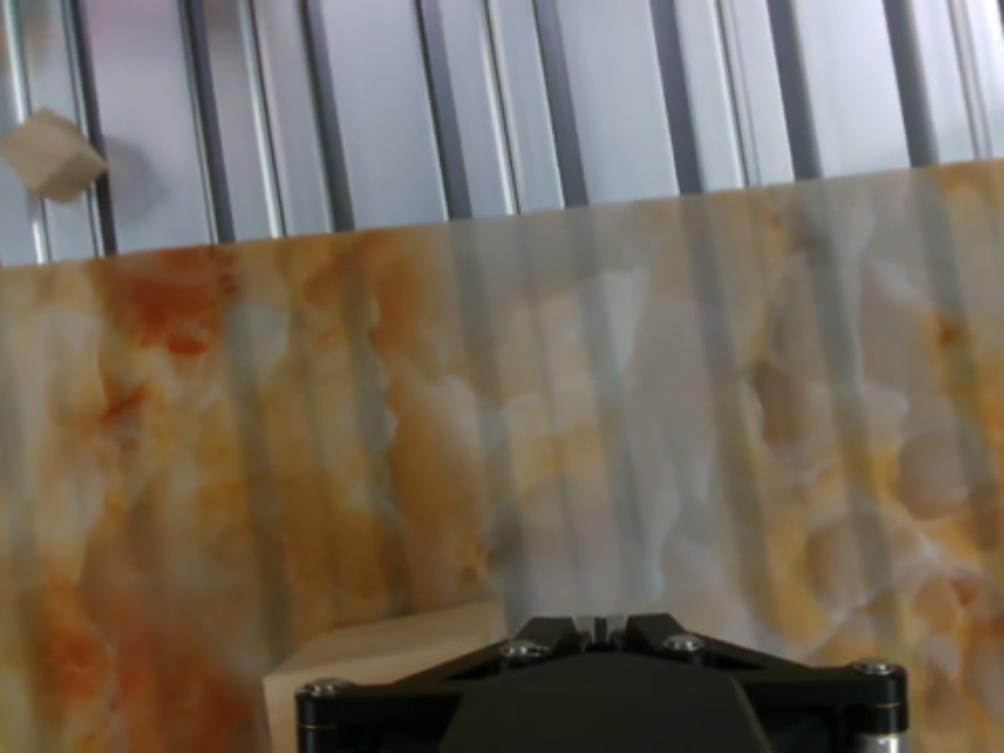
<question>Find the distance between the block at (49,153) and the camera.</question>
<answer>0.304m</answer>
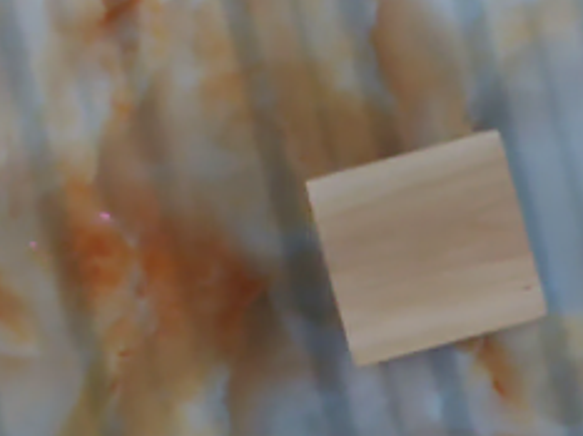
<question>Find the distance between the block at (419,213) and the camera.</question>
<answer>0.336m</answer>
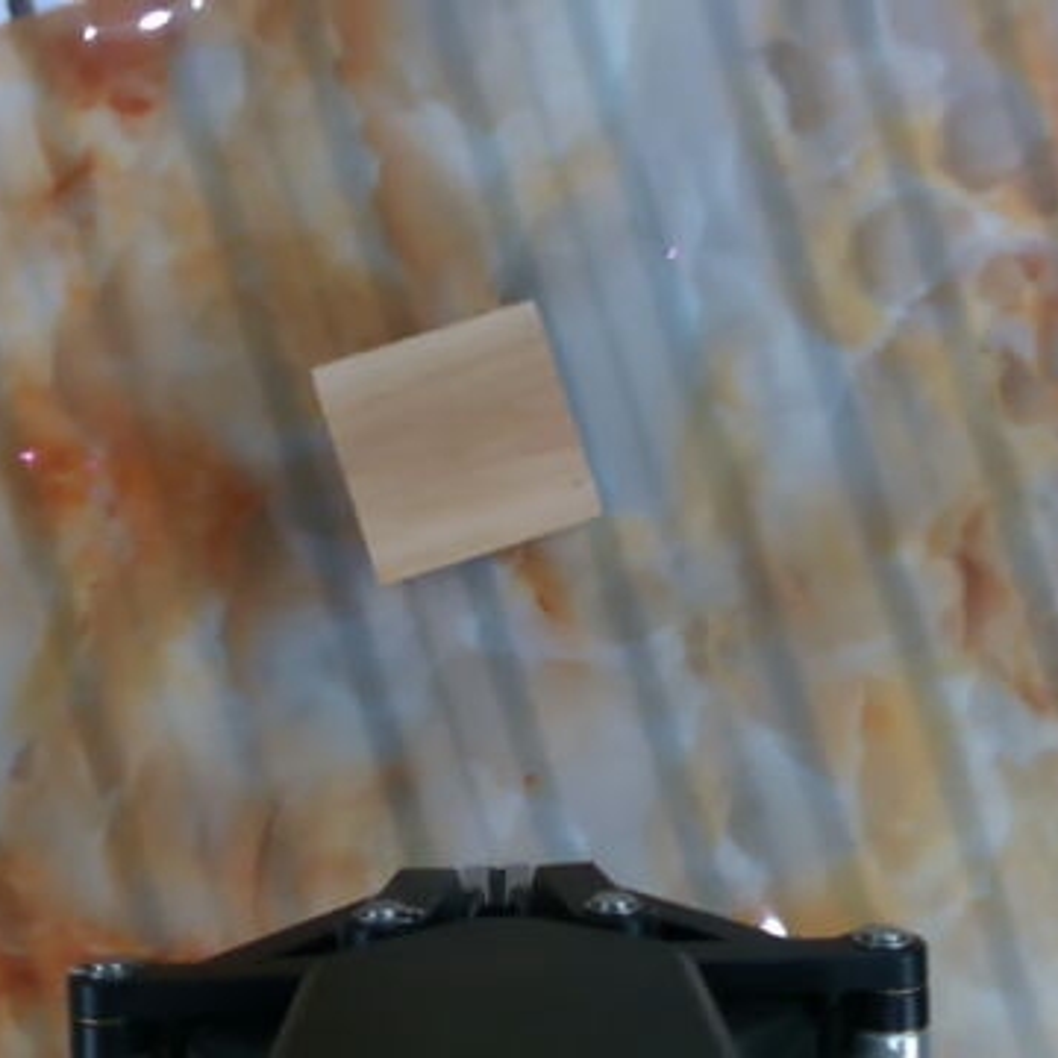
<question>Find the distance between the block at (442,407) and the camera.</question>
<answer>0.338m</answer>
